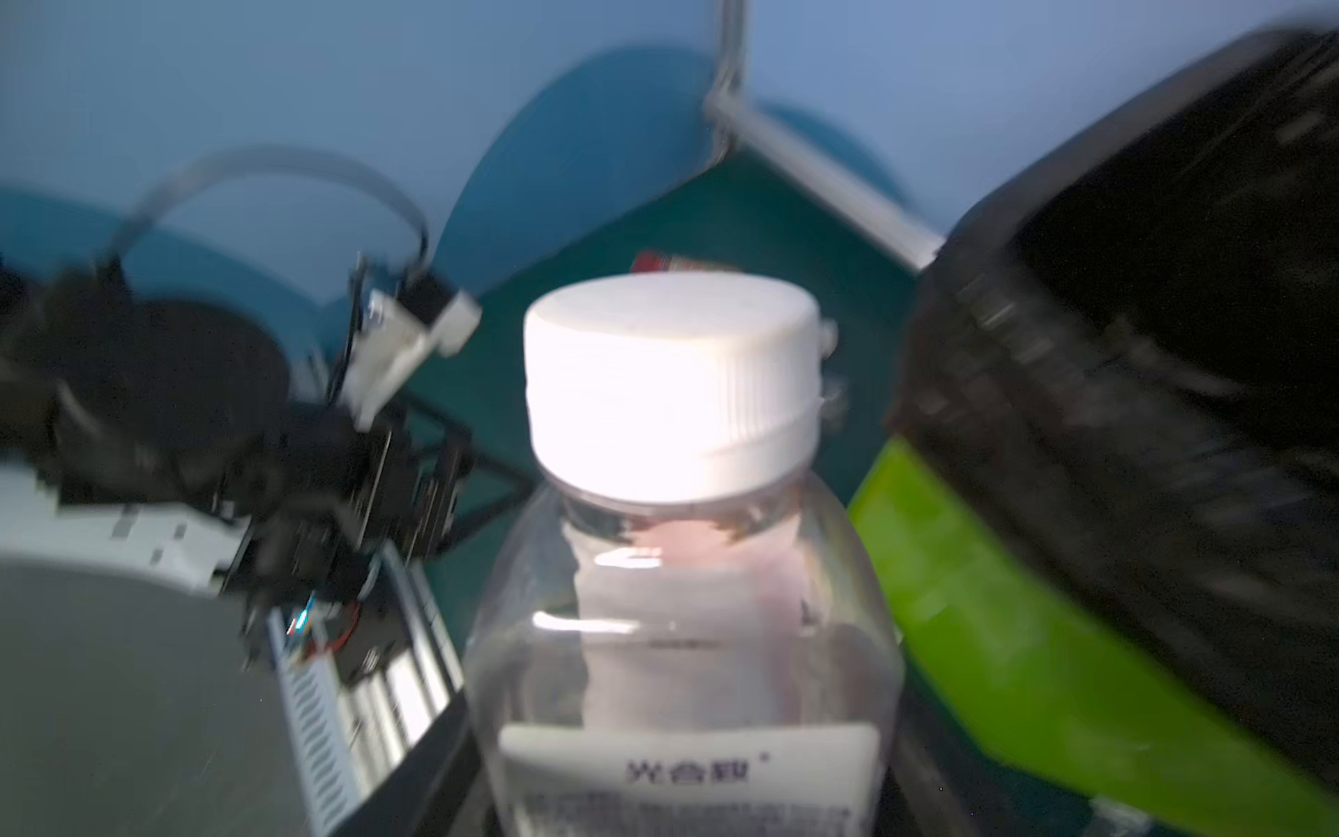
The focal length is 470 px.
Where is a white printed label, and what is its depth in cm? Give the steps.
Pixel: (569, 765)
Opposite edges: (507, 780), (879, 780)
Apparent size = 879 − 507 = 372 px
Actual size ≈ 4.5 cm
Distance from the camera = focal length × actual size ÷ apparent size = 470 × 4.5 ÷ 372 = 5.7 cm
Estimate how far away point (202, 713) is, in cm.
45.9
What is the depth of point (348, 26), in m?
0.471
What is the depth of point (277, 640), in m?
0.486
